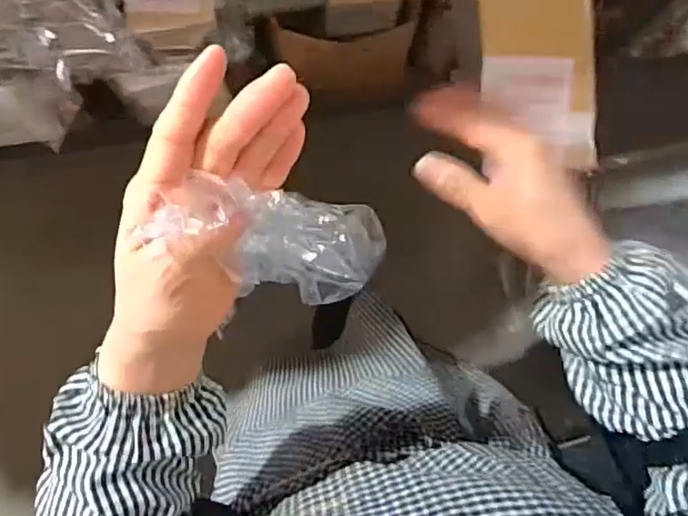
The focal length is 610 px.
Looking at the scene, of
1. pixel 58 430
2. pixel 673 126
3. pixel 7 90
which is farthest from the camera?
pixel 673 126

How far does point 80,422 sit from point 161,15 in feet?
1.402

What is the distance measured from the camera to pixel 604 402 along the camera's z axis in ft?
1.483

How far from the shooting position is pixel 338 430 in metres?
0.548

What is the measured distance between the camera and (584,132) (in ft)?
1.892

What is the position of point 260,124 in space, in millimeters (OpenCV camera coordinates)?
(-39, -62, 278)

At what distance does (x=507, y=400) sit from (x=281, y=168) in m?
0.481

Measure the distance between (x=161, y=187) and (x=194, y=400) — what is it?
0.152 meters

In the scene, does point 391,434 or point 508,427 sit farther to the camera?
point 508,427

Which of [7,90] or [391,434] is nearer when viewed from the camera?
[391,434]

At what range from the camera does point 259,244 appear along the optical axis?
334 mm

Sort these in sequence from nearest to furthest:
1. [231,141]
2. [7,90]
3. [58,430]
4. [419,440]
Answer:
[231,141] → [58,430] → [419,440] → [7,90]

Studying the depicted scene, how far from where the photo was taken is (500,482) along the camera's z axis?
369 millimetres

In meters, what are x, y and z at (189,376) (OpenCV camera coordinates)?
(-0.095, 0.073, 0.370)

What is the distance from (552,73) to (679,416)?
0.279m

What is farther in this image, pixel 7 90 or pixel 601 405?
pixel 7 90

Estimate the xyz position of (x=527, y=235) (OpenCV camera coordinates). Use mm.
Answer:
(117, -15, 416)

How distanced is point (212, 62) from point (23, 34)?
1.528 ft

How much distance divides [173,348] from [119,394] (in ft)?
0.140

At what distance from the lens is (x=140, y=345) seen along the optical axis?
0.324 meters

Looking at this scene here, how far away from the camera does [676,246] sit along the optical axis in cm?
103.6

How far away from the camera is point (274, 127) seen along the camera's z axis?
0.284 m

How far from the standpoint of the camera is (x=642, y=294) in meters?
0.407
